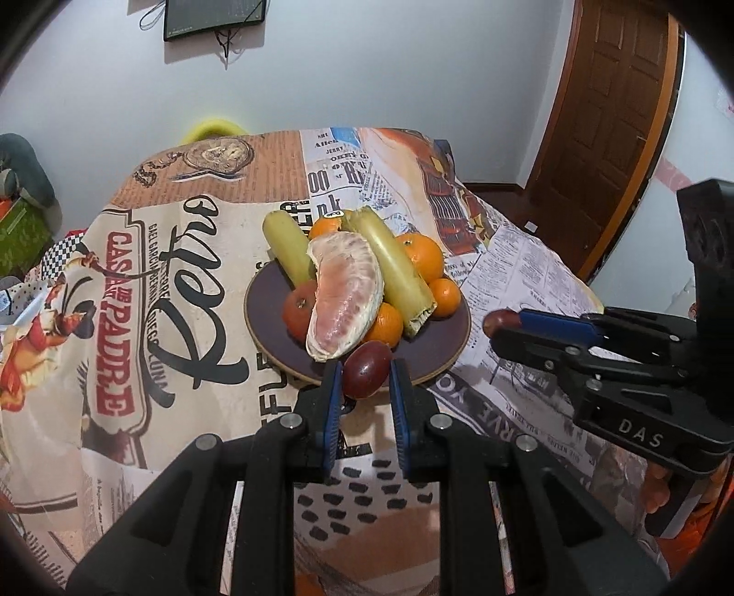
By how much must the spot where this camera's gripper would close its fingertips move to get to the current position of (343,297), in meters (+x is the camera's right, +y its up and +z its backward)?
(-0.014, 0.033, -0.044)

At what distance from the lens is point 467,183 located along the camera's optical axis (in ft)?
5.688

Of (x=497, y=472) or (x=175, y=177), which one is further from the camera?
(x=175, y=177)

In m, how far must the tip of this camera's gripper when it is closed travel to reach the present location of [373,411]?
0.073

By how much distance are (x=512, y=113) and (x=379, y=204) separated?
1.766 metres

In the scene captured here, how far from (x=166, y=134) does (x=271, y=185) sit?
3.112 feet

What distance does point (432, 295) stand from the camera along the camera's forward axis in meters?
0.236

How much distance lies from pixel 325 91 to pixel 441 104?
25.21 inches

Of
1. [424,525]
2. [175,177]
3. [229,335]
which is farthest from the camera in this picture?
[175,177]

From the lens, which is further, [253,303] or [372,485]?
[253,303]

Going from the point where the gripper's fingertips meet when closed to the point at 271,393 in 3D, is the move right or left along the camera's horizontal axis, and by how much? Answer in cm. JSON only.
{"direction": "left", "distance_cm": 6.7}

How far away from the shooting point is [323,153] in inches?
17.49

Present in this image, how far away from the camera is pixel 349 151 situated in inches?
17.33

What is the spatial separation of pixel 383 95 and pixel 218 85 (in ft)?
2.458

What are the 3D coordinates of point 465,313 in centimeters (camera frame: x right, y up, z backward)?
(8.6, -1.6, -23.8)

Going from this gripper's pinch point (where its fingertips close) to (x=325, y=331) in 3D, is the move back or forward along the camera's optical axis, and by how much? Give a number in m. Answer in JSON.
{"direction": "forward", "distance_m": 0.033}

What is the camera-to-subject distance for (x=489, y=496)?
4.8 centimetres

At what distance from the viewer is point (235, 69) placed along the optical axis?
0.751 m

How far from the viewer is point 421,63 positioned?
1.009 metres

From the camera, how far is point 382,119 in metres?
1.192

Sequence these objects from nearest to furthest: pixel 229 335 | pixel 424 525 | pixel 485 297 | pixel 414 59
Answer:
pixel 424 525
pixel 229 335
pixel 485 297
pixel 414 59

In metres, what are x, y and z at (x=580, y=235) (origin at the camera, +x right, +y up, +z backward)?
(1.487, 0.419, -1.532)

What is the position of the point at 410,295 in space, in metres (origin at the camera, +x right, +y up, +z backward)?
(0.032, 0.000, -0.211)

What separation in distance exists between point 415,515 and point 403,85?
1.495m

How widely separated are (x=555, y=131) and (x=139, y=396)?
7.583 feet

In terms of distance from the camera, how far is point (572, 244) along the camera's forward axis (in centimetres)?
159.1

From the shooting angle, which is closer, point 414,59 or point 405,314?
point 405,314
